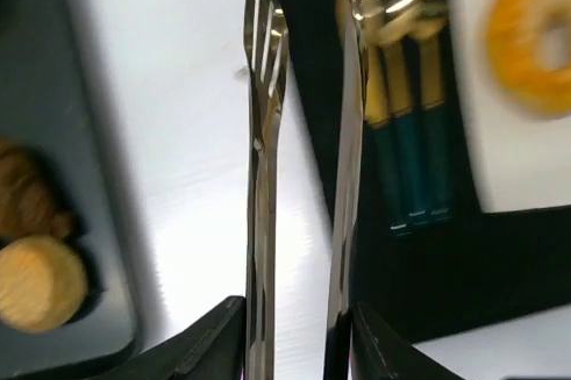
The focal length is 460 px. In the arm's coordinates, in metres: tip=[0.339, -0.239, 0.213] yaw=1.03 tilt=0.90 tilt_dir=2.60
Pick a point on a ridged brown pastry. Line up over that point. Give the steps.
Ridged brown pastry: at (36, 277)
Spot straight below the gripper: (306, 285)
Error right in the picture ≈ -0.185 m
Error up in the picture ≈ 0.005 m
Picture right, in the arm's axes = (cos(yaw), sin(yaw)) = (cos(1.03), sin(1.03)) = (0.515, 0.857)
Picture up, in the arm's axes = (-sin(yaw), cos(yaw)) = (-0.857, 0.515)
Move = error right × picture right + error up × picture up = -0.185 × (0.515, 0.857) + 0.005 × (-0.857, 0.515) = (-0.100, -0.156) m
Target = tip + move = (0.339, -0.239) + (-0.100, -0.156) = (0.239, -0.395) m
Length of the move = √((-0.100)² + (-0.156)²) = 0.185 m
Lined up to begin with (within 0.02 m)? 0.185 ≥ 0.02, so no
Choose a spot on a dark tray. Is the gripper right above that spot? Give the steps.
Dark tray: at (13, 80)
Spot straight below the gripper: (306, 285)
Error right in the picture ≈ -0.224 m
Error up in the picture ≈ 0.154 m
Picture right, in the arm's axes = (cos(yaw), sin(yaw)) = (cos(1.03), sin(1.03)) = (0.515, 0.857)
Picture up, in the arm's axes = (-sin(yaw), cos(yaw)) = (-0.857, 0.515)
Move = error right × picture right + error up × picture up = -0.224 × (0.515, 0.857) + 0.154 × (-0.857, 0.515) = (-0.247, -0.113) m
Target = tip + move = (0.339, -0.239) + (-0.247, -0.113) = (0.092, -0.352) m
Length of the move = √((-0.247)² + (-0.113)²) = 0.272 m
Lined up (within 0.02 m)? 0.272 ≥ 0.02, so no
